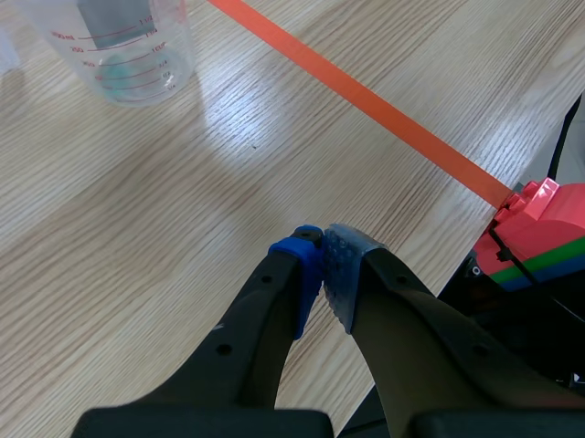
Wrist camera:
Operator: Give the depth of the surface at (228, 95) relative to the camera.
(1) 81.1cm (2) 55.0cm (3) 25.3cm (4) 37.3cm
Robot: 3
Operator: Which object lies further away from the lens, the surface at (316, 36) or the surface at (351, 412)?
(1) the surface at (351, 412) (2) the surface at (316, 36)
Robot: 2
Operator: I'd like the distance from the camera to the surface at (160, 38).
(1) 89.2cm (2) 20.0cm (3) 42.2cm (4) 188.1cm
Robot: 2
Operator: What's the distance to the surface at (134, 97) from the camera position?
(1) 12.7cm (2) 23.0cm
Robot: 2
Operator: Do you think the surface at (271, 300) or the surface at (252, 182) is closer to the camera?
(1) the surface at (271, 300) (2) the surface at (252, 182)
Robot: 1
Operator: Distance from the surface at (351, 412) to the surface at (228, 95)?
(1) 21.5cm (2) 10.5cm
Robot: 1
Operator: distance the surface at (134, 97) and the surface at (316, 36)
(1) 31.6cm (2) 14.7cm
Robot: 2
Operator: how far apart the surface at (271, 300) and the surface at (160, 38)
(1) 18.5cm (2) 8.9cm
Robot: 1
